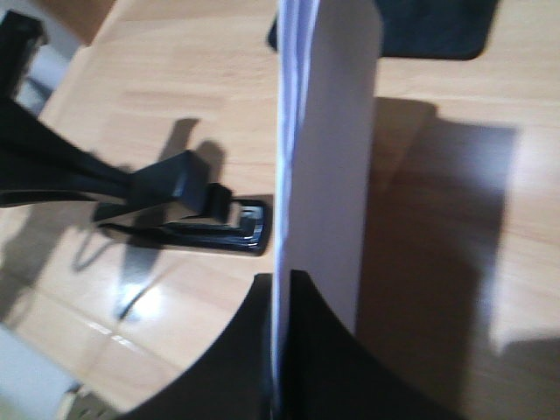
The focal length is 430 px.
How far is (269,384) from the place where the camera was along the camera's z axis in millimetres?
68

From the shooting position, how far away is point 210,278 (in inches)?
11.94

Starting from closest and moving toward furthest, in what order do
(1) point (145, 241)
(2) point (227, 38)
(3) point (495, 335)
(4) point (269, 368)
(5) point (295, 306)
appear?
(4) point (269, 368), (5) point (295, 306), (3) point (495, 335), (1) point (145, 241), (2) point (227, 38)

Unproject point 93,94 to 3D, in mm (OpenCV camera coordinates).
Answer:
(-202, -111, 472)

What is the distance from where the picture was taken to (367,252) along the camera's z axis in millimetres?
264

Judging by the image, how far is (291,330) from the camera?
0.309ft

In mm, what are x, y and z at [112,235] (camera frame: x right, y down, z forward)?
(-131, 29, 340)

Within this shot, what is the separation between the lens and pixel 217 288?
0.974 feet

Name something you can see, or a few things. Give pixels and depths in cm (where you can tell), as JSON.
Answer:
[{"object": "paper", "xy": [328, 131], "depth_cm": 14.6}, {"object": "stapler", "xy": [223, 229]}]

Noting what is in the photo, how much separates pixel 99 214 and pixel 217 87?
0.523 feet

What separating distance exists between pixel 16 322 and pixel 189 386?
384 mm

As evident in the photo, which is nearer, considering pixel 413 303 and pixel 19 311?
pixel 413 303

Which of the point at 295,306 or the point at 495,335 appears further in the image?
the point at 495,335

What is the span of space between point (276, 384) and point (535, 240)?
0.194 m

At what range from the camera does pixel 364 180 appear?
231 mm

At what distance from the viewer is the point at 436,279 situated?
0.786 ft

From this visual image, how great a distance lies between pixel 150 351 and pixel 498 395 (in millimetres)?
212

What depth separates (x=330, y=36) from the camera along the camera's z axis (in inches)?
5.13
